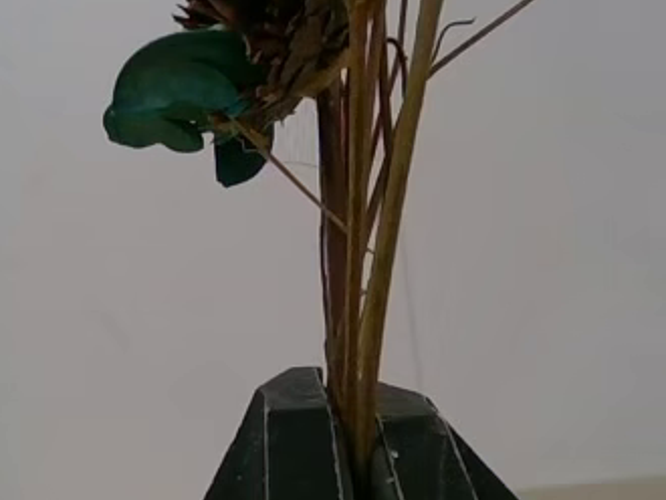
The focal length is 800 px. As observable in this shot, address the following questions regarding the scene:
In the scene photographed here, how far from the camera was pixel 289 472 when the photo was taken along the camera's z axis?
0.223 feet

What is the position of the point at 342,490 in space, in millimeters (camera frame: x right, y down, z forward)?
(1, 20, 66)

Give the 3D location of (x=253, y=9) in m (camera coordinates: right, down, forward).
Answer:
(-0.010, -0.029, 0.097)

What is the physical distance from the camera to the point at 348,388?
8.0 centimetres

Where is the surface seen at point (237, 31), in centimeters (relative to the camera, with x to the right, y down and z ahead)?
(-1.2, -2.6, 9.8)

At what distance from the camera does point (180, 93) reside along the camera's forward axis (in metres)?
0.098

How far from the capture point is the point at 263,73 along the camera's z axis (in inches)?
3.85

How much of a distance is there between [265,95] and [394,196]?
20mm

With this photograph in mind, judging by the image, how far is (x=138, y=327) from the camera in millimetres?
621

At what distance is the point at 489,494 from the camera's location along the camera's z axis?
0.069 meters

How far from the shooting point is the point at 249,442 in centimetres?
7.5

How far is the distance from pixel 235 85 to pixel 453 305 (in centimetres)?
50.7

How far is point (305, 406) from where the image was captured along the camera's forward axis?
0.255 ft

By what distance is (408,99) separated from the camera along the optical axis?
0.321ft
